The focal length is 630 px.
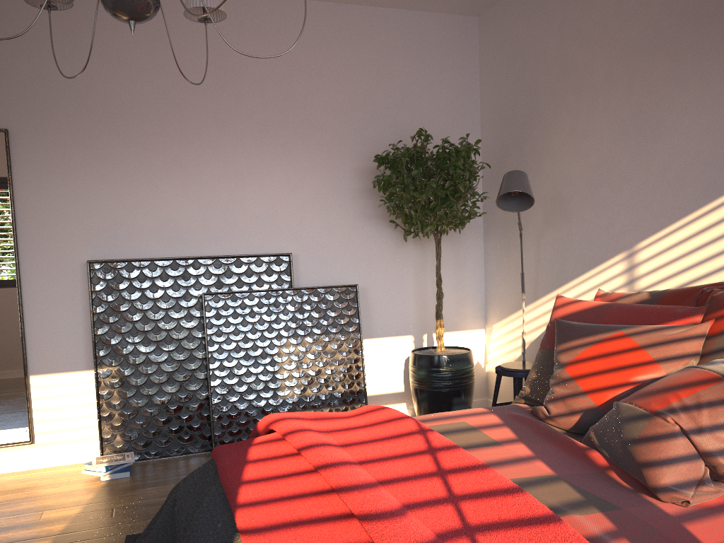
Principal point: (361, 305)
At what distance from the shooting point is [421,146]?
4048 millimetres

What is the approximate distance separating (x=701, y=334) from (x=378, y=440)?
1.30m

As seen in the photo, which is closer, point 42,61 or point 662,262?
point 662,262

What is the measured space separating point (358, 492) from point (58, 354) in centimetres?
295

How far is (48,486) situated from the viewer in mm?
3471

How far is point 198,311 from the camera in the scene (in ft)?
13.0

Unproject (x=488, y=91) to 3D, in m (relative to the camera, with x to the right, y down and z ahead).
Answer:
(0.91, -1.55, 4.51)

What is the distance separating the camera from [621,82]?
3.29 meters

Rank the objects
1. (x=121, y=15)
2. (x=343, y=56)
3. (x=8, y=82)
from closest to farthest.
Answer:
(x=121, y=15)
(x=8, y=82)
(x=343, y=56)

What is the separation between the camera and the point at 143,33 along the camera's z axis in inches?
151

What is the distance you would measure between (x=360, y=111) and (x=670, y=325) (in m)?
2.65

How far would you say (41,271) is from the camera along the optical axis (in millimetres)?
3733

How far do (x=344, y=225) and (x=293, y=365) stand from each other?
1043 mm

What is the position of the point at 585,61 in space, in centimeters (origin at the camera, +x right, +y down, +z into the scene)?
(126, -138, 353)

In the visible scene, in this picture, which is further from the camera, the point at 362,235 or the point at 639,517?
the point at 362,235

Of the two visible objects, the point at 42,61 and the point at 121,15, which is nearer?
the point at 121,15

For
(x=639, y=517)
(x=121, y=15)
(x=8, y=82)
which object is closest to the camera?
(x=639, y=517)

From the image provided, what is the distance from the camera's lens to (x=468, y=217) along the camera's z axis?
13.7 feet

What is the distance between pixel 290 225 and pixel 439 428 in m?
2.29

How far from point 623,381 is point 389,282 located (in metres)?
2.34

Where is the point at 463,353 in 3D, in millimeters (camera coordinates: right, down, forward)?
(661, 312, 4080)

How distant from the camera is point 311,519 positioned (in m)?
1.63

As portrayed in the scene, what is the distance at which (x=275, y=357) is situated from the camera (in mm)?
4014
